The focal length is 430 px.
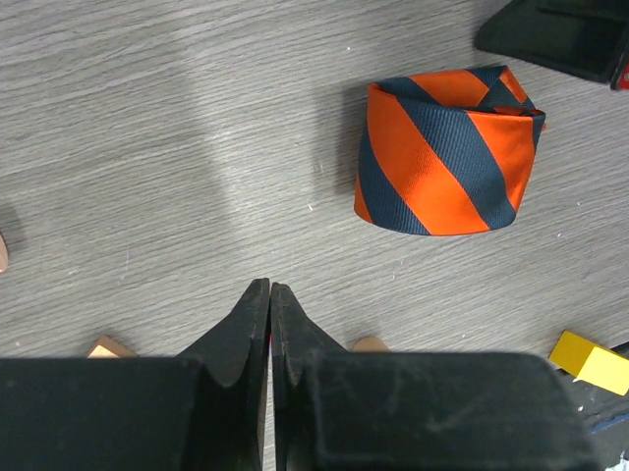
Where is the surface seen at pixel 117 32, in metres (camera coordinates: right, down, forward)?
(-0.091, -0.094, 0.188)

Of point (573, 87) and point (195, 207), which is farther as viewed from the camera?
point (573, 87)

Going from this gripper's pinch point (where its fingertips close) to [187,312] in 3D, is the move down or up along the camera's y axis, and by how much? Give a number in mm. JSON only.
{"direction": "down", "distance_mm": 24}

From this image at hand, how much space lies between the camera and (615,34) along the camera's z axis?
18.9cm

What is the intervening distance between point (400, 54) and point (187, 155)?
127mm

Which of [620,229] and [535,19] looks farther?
[620,229]

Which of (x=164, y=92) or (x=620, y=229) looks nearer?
(x=164, y=92)

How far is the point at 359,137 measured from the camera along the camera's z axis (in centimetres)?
23.8

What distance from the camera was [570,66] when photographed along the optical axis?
203mm

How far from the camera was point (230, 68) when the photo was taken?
8.17 inches

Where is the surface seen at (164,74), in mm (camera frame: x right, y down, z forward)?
(-72, -78, 199)

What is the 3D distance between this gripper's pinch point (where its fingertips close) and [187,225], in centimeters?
9.1

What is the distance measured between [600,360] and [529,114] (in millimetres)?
202

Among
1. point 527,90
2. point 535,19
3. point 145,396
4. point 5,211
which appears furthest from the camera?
point 527,90

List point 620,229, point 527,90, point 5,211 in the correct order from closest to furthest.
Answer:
point 5,211
point 527,90
point 620,229

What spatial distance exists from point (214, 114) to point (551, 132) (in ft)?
0.68

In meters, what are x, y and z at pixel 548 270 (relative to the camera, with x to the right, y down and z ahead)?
(0.159, 0.024, 0.305)

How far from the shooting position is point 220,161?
0.713 ft

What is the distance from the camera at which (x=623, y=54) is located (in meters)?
0.17

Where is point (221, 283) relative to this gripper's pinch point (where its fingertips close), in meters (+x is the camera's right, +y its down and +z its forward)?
(-0.035, 0.008, 0.086)

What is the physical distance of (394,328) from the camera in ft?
0.91

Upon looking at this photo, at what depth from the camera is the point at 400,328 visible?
0.28 m

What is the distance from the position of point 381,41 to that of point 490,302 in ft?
0.60

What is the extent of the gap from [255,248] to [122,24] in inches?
5.04

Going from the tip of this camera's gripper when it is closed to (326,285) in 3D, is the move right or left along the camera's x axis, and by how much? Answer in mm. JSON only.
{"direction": "right", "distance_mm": 24}

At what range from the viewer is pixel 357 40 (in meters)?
0.22

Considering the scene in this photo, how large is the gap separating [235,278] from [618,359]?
0.27 meters
